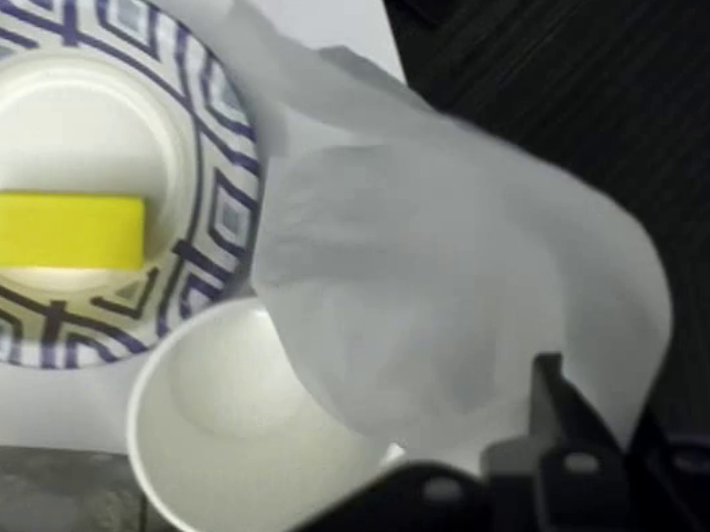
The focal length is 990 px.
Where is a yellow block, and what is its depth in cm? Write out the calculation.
Location: (67, 232)
Opposite edges: (63, 270), (65, 192)
Size in the image = sqrt((65 - 63)^2 + (270 - 192)^2) = 78 px
Physical size: about 3.1 cm
Depth = focal length * physical size / size in the image = 990 * 3.1 / 78 = 39.3 cm
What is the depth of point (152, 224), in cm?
41.7
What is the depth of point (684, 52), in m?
1.335
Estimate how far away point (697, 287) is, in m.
1.372
